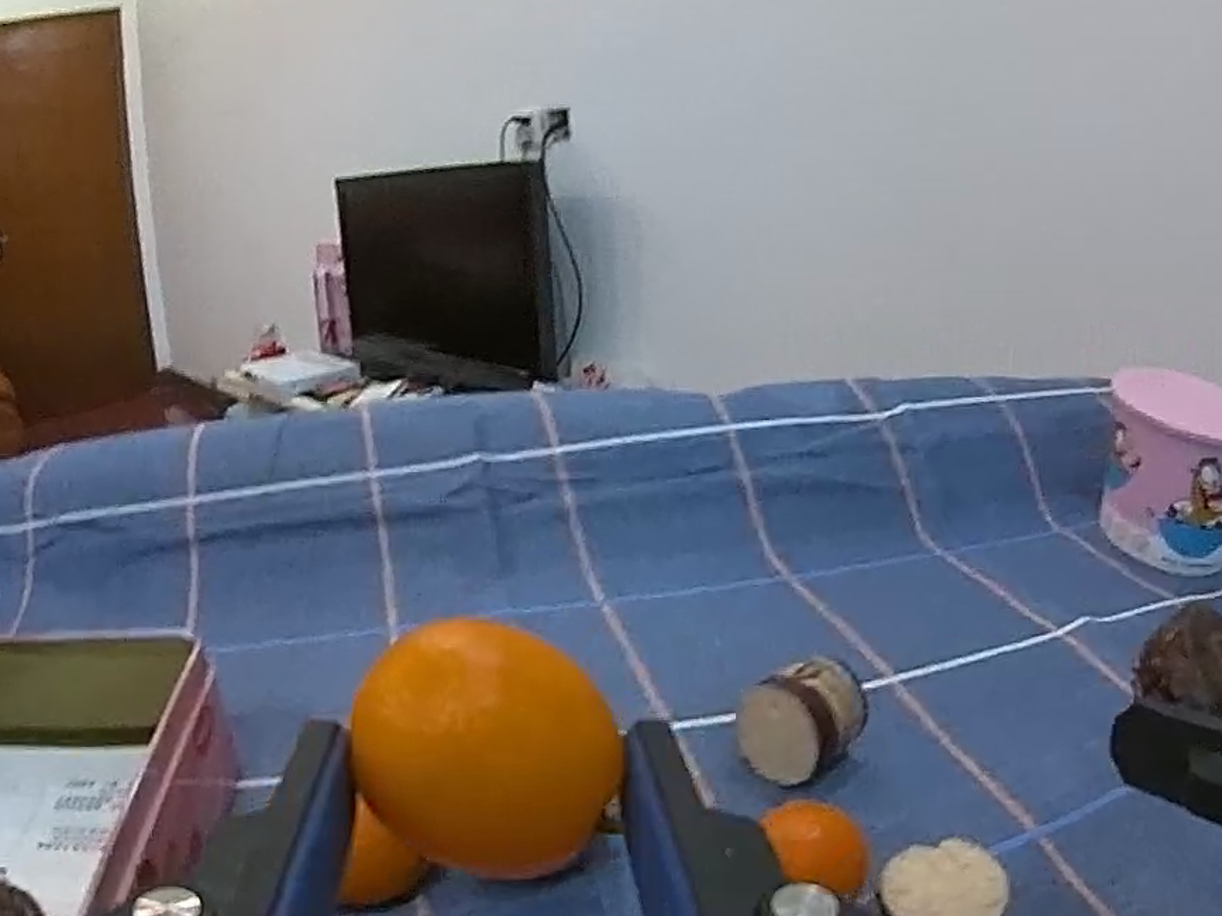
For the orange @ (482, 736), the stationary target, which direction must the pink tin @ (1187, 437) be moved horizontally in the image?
left

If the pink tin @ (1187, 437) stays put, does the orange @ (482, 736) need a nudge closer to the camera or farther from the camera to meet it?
farther

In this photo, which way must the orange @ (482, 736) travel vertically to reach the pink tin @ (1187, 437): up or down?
up

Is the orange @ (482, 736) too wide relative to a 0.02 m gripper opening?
Yes.

